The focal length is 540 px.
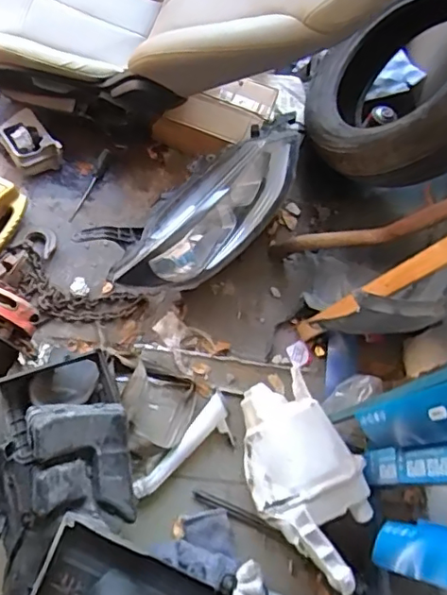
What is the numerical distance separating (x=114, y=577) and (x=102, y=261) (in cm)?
64.0

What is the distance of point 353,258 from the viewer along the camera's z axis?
136.5 centimetres

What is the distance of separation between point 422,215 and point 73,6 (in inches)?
41.04

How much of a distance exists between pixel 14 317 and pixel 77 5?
34.61 inches

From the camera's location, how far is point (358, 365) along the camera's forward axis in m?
1.407

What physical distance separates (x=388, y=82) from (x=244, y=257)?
74.2 cm

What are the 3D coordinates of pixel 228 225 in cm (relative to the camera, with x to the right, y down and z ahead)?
(0.8, -18.0, 131.4)

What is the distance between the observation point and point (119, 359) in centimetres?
123.5

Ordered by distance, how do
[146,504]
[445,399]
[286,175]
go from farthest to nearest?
[286,175], [146,504], [445,399]

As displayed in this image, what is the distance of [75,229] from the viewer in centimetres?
135.6

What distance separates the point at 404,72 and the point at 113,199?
0.974 metres

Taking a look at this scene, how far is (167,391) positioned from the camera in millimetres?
1269

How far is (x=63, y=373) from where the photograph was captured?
121.6 centimetres

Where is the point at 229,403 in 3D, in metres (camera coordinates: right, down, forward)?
(0.002, 0.218, 1.269)

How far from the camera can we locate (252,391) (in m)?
1.231

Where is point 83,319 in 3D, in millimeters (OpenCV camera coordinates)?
(-335, 49, 1283)

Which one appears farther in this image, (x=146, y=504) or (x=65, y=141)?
(x=65, y=141)

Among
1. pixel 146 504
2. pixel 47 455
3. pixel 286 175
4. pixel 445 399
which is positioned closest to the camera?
pixel 445 399

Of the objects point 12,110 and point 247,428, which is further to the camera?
point 12,110

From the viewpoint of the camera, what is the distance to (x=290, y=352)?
53.70 inches

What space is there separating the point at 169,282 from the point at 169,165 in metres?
0.405

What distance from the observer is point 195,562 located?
1128 mm

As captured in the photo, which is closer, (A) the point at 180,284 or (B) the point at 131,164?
(A) the point at 180,284
